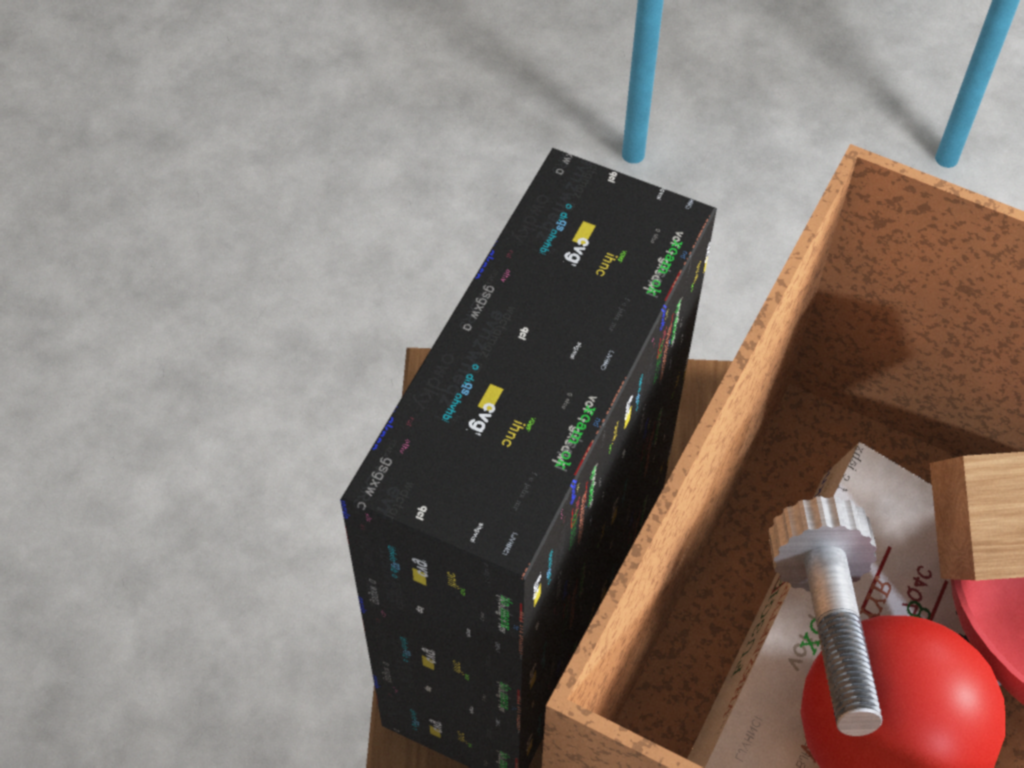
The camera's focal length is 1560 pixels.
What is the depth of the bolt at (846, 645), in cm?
58.5
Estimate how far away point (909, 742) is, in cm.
54.1
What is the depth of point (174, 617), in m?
1.572
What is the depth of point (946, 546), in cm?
60.0
